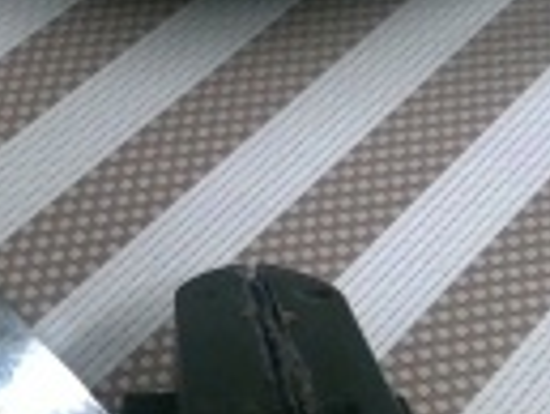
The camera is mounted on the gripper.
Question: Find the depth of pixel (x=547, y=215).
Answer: 13 cm.

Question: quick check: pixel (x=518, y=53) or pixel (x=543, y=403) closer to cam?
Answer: Pixel (x=543, y=403).

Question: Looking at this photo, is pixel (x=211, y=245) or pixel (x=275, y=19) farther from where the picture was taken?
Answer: Pixel (x=275, y=19).

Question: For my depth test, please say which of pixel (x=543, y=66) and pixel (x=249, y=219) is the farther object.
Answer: Pixel (x=543, y=66).

